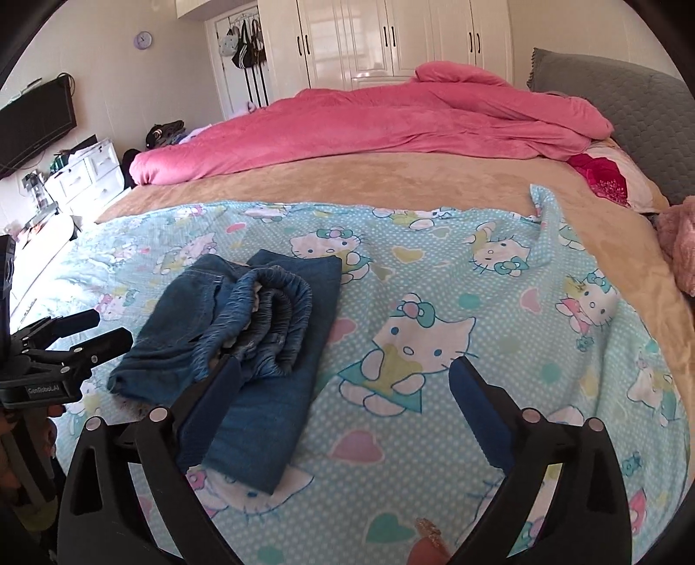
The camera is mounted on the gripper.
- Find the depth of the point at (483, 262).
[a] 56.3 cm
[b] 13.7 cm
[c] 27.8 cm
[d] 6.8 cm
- c
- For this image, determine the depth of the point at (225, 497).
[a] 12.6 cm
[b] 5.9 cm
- a
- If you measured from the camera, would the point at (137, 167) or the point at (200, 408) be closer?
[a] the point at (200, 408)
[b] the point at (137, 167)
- a
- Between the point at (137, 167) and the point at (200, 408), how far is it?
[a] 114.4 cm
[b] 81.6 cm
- a
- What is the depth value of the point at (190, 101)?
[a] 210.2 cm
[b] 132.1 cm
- a
